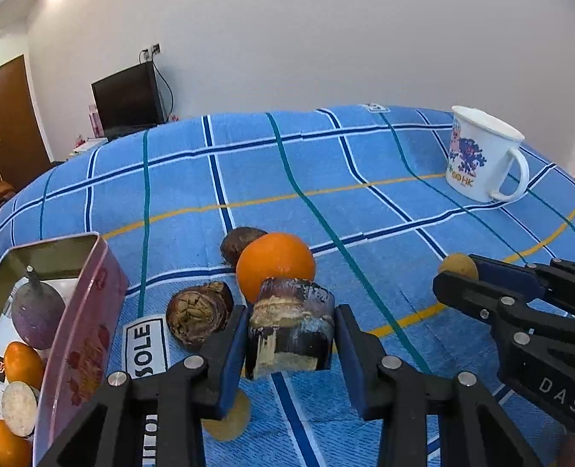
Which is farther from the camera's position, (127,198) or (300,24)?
(300,24)

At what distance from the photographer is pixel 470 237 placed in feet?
0.648

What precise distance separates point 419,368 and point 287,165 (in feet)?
0.770

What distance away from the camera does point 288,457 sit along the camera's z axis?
9.0cm

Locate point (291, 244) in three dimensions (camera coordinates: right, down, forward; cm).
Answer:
(0.2, 0.6, 14.8)

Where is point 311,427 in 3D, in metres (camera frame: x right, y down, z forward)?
(0.011, 0.095, 0.102)

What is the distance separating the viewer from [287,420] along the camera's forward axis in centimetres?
10.6

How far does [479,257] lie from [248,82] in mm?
1405

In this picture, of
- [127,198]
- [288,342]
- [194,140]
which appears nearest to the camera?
[288,342]

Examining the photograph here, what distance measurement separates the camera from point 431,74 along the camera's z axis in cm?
86.0

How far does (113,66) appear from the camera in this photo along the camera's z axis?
140.8cm

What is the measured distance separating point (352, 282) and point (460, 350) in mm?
88

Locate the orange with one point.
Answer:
[275, 264]

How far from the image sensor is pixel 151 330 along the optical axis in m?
0.144

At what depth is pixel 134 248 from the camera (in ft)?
0.674

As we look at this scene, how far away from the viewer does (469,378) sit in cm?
5.9

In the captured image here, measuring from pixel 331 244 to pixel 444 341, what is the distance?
0.112 m

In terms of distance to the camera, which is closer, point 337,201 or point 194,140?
point 337,201

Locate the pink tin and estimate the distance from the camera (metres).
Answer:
(72, 334), 0.101 metres
